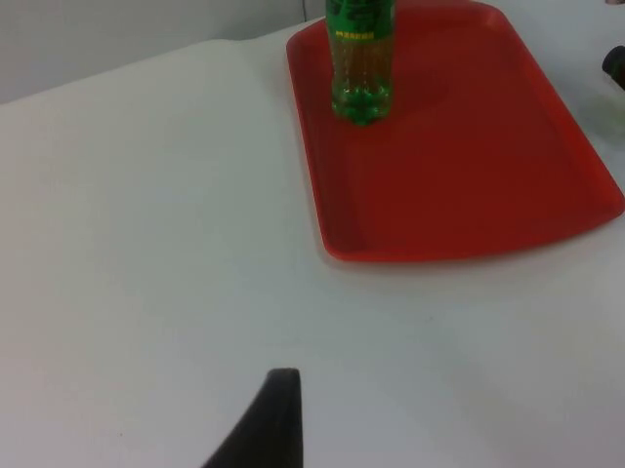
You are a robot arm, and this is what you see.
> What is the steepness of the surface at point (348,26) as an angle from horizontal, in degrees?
86
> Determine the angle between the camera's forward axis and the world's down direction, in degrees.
41
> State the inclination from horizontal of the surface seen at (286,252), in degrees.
0
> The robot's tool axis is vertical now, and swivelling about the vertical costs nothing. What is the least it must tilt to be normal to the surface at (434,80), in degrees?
0
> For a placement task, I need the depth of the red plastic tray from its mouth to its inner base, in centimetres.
1.3
